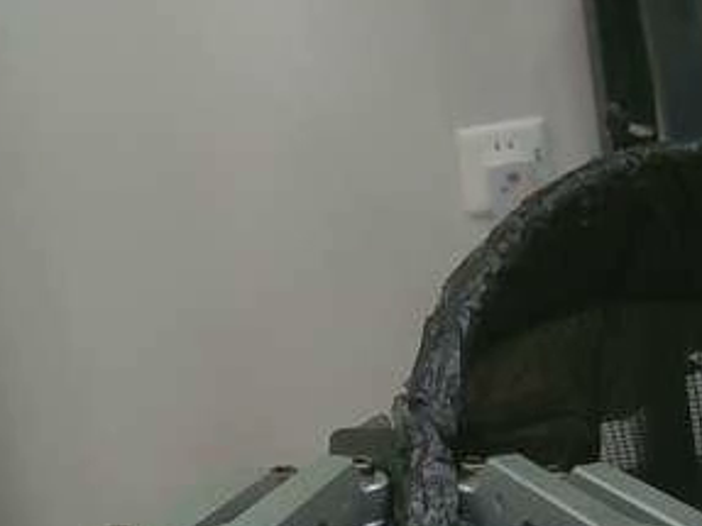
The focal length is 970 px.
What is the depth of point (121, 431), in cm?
96.7
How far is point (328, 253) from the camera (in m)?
0.938
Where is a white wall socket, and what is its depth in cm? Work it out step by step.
Location: (502, 155)
Edge pixels: (460, 171), (545, 164)
Span in pixels = √((545 - 460)² + (171 - 164)²) = 85 px
Actual span ≈ 8.0 cm
Depth = focal length × actual span / span in pixels = 970 × 8.0 / 85 = 91.3 cm
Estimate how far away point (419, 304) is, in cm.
94.1
